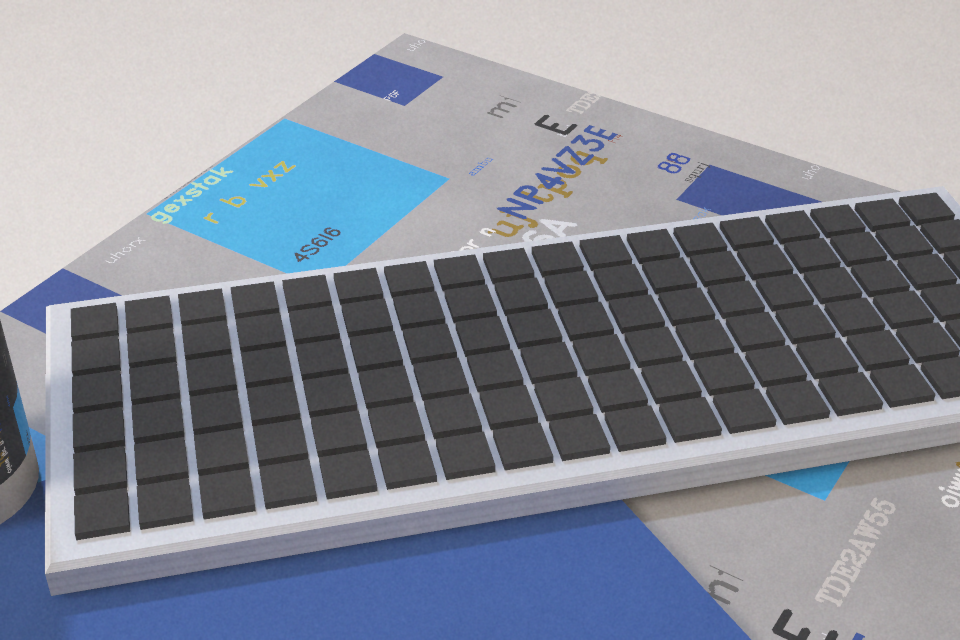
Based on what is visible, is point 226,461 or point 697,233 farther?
point 697,233

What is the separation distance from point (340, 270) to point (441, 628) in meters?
0.163

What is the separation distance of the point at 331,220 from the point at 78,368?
0.455 feet

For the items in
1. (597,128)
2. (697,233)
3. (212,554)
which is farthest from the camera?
(597,128)

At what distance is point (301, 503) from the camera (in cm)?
44.2

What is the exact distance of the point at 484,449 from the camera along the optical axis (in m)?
0.457

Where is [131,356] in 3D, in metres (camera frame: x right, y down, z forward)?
(-0.120, 0.013, 0.492)

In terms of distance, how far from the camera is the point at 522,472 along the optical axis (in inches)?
17.85

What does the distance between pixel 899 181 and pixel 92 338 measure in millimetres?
1616

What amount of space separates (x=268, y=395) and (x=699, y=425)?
143 millimetres

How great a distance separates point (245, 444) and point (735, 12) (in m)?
2.005

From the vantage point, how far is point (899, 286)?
52.5 centimetres

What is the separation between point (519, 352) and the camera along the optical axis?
1.638 feet

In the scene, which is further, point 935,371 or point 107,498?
point 935,371

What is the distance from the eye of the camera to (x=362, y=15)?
231.0 cm

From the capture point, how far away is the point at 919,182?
1.940m

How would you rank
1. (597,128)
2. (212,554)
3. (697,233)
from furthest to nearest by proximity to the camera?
(597,128)
(697,233)
(212,554)

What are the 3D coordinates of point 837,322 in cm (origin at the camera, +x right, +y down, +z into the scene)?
(12.8, 0.1, 50.9)

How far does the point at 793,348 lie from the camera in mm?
502

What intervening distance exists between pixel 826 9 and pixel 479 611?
207.8 cm

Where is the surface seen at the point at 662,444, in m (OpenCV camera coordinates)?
(0.059, 0.040, 0.463)

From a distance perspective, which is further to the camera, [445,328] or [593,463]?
[445,328]

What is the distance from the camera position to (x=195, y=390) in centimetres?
47.9
